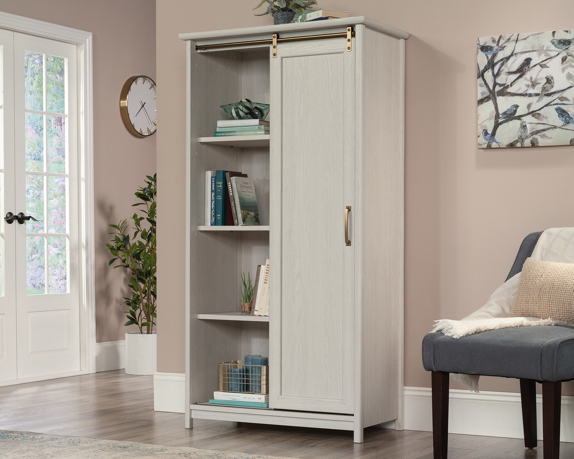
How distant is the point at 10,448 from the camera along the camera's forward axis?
2863mm

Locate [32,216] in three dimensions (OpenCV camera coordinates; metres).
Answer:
(-1.64, -0.08, 4.82)

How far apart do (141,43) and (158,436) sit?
341 centimetres

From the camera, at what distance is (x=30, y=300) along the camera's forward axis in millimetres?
4762

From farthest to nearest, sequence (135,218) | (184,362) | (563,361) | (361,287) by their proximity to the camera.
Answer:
(135,218), (184,362), (361,287), (563,361)

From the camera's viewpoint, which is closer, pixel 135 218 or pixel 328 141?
pixel 328 141

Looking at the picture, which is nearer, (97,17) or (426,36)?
(426,36)

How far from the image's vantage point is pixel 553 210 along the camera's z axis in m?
3.13

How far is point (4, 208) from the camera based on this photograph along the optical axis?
183 inches

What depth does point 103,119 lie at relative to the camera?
5.30 metres

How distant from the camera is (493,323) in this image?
8.64 ft

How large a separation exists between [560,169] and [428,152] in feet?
1.84

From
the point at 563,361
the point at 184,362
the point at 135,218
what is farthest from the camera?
the point at 135,218

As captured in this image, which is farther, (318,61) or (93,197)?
(93,197)

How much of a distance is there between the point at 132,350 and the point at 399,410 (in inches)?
90.3

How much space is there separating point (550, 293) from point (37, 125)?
3.51 m

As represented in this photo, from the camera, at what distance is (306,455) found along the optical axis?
9.21 feet

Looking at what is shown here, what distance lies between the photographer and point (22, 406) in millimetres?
3865

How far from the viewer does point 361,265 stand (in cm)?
304

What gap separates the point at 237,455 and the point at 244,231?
127cm

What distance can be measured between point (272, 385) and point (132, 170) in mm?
2792

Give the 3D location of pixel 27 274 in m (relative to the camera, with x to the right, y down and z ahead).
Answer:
(-1.66, 0.29, 4.77)

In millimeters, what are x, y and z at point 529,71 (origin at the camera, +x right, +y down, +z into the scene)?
(1023, -668, 3154)
